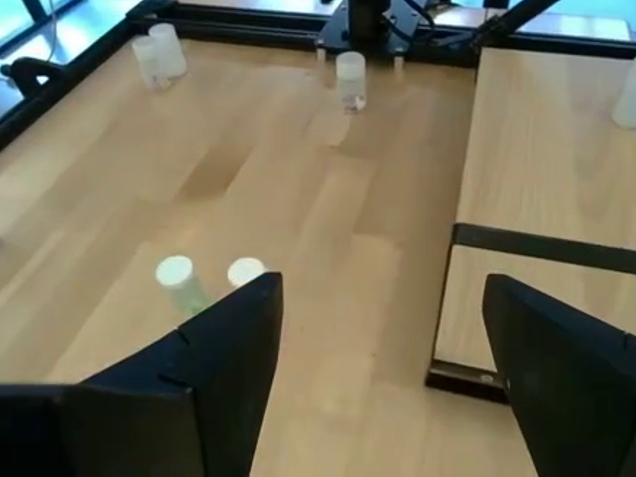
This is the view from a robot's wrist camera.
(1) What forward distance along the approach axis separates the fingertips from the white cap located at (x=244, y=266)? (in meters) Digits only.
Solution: 0.210
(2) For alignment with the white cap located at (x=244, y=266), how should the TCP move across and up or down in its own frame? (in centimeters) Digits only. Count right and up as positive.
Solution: (-8.0, -9.1)
